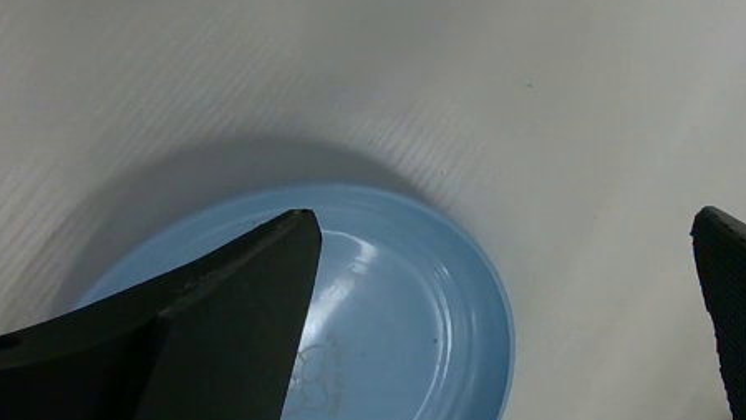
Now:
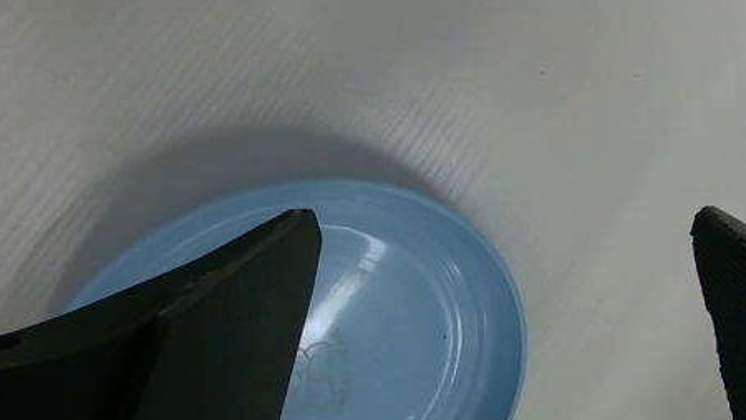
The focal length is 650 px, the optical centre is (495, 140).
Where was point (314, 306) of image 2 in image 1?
[312, 307]
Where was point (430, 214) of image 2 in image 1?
[422, 218]
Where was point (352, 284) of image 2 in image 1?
[346, 288]
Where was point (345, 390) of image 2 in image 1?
[339, 392]
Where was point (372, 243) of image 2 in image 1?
[364, 247]
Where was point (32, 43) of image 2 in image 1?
[43, 52]
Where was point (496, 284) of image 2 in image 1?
[485, 287]
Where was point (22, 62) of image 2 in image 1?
[33, 70]
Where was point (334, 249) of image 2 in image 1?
[328, 253]
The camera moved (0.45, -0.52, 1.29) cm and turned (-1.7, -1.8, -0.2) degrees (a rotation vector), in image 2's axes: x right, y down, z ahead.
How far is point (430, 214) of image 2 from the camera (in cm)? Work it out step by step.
Same point in image 1: (422, 218)
Lens distortion: small
Corrected for the turn = (422, 218) rotated by (1.7, 1.8, 0.2) degrees = (443, 198)
Disparity in y = 198 - 214 = -16 px
Pixels from centre = 198 - 140 = 58 px
Depth = (focal length * move down - pixels from centre * move ahead) / disparity = (650 * (-0.52) - 58 * 1.29) / (-16) = (-338 - 74.82) / (-16) = -412.82 / (-16) = 25.8 cm
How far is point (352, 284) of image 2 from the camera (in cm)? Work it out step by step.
Same point in image 1: (346, 288)
Lens distortion: small
Corrected for the turn = (346, 288) rotated by (1.7, 1.8, 0.2) degrees = (368, 266)
Disparity in y = 266 - 284 = -18 px
Pixels from centre = 266 - 140 = 126 px
Depth = (focal length * move down - pixels from centre * move ahead) / disparity = (650 * (-0.52) - 126 * 1.29) / (-18) = (-338 - 162.54) / (-18) = -500.54 / (-18) = 27.8 cm
